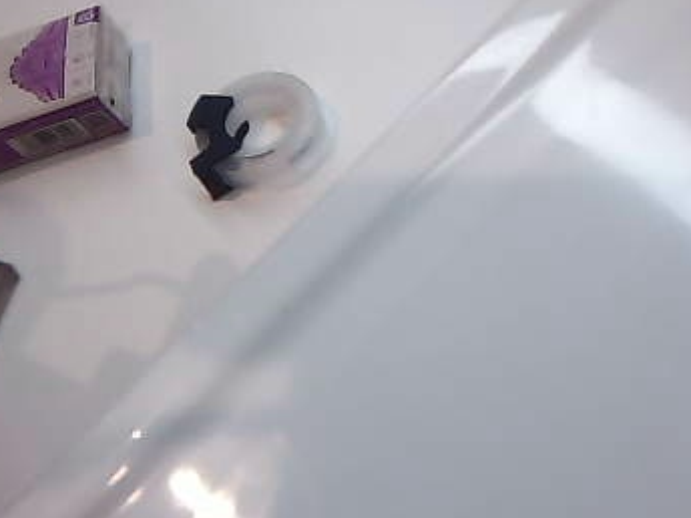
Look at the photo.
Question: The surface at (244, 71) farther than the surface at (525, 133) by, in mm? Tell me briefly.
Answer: The surface at (244, 71) is farther by 67 mm.

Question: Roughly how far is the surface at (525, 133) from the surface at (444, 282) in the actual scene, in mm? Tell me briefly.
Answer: Looks like 64 mm.

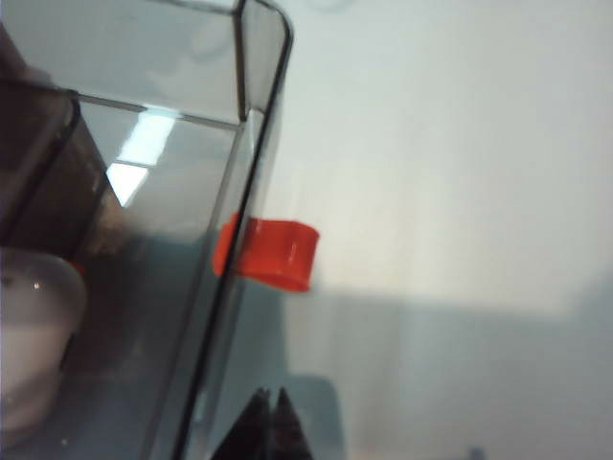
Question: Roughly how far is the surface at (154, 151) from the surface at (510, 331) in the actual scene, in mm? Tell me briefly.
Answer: Looks like 178 mm.

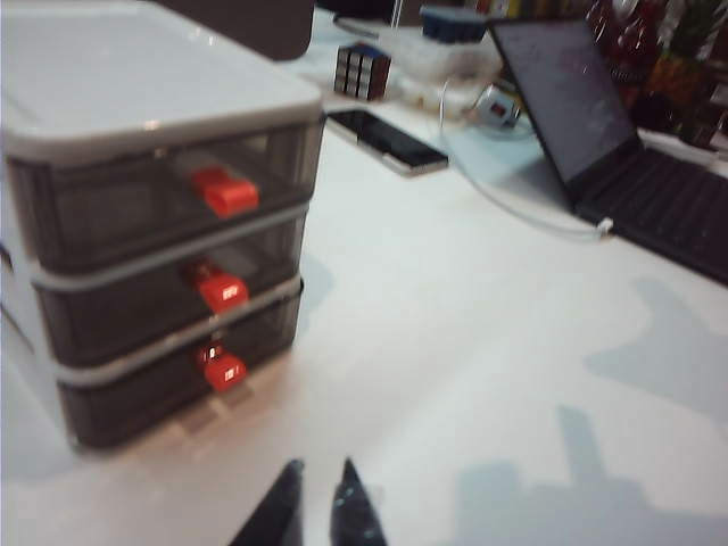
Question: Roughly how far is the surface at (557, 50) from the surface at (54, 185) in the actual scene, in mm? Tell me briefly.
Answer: Looks like 601 mm.

